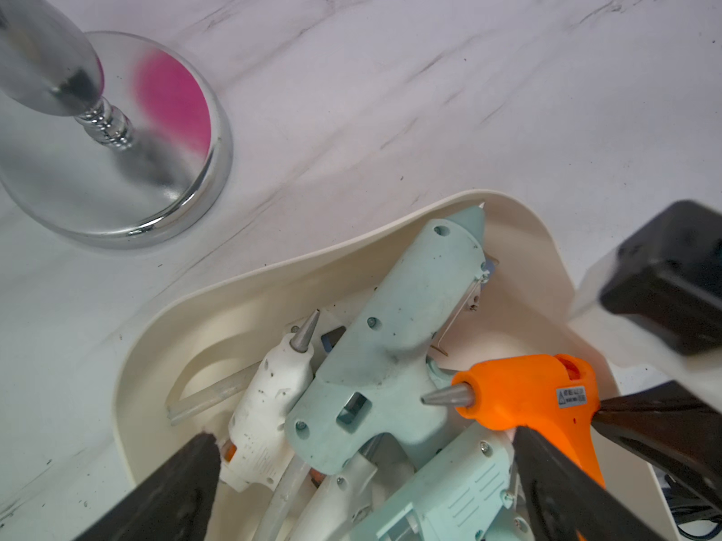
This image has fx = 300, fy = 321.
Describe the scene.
A cream-coloured bin on a white marble-patterned surface holds several glue guns in orange, white and pale mint. A shiny round metal base stands at the upper left, and dark, blurry gripper parts show at the bottom and right.

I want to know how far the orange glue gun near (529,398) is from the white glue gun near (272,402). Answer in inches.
5.0 inches

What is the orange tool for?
It is a glue gun, normally used to melt glue sticks and apply hot glue.

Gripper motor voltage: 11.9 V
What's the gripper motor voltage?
The gripper motor voltage is 11.9 V.

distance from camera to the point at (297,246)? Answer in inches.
9.2 inches

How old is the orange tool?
I can't tell its age from this photo.

